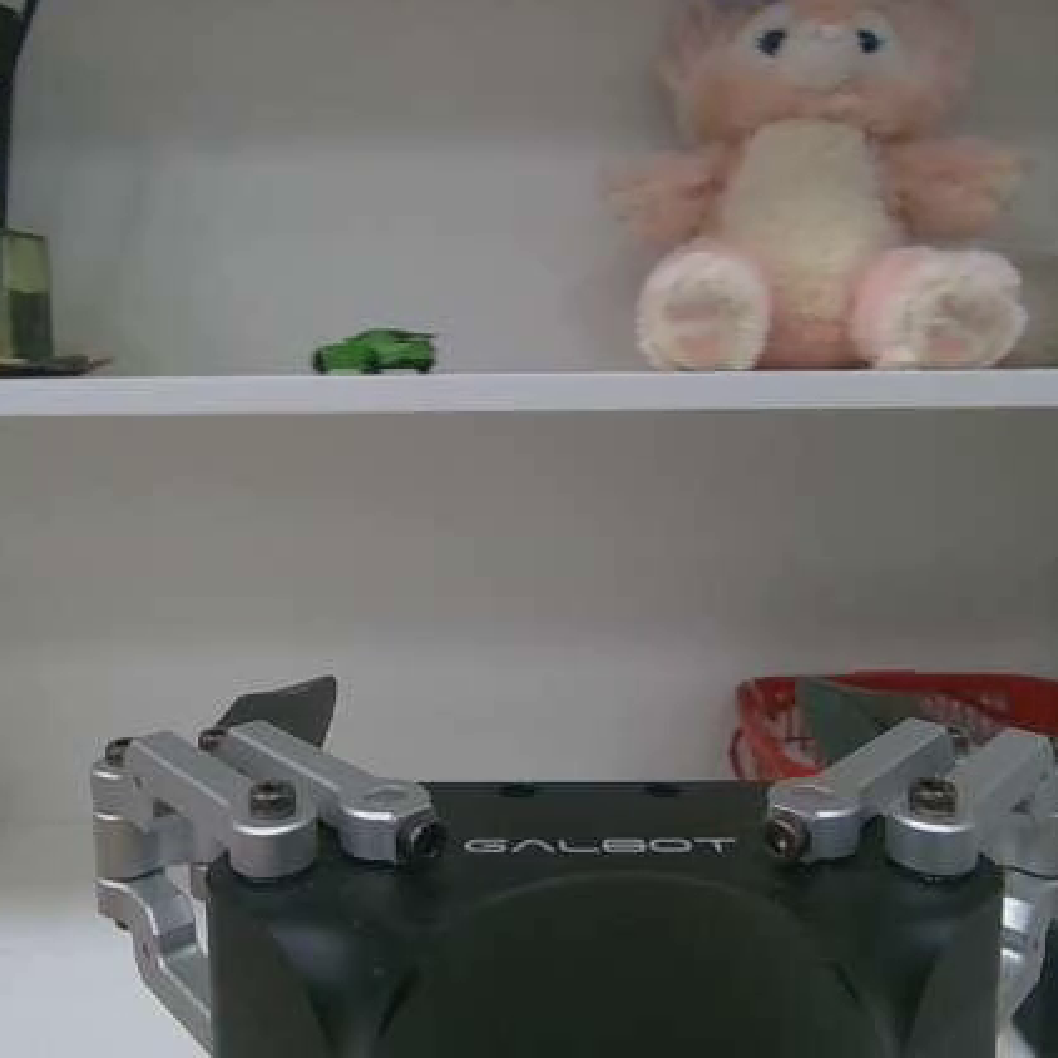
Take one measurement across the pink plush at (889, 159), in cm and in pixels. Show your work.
Real size: about 20.7 cm
Edge pixels: (658, 159), (1016, 159)
Apparent size = 1016 - 658 = 358 px
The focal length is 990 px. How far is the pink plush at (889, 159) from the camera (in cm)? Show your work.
Distance from the camera = focal length * real size / apparent size = 990 * 20.7 / 358 = 57.2 cm
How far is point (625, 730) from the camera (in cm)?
74.7
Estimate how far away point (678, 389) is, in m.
0.48
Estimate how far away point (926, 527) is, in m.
0.73
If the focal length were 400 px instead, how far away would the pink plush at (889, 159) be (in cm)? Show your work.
Distance from the camera = focal length * real size / apparent size = 400 * 20.7 / 358 = 23.1 cm
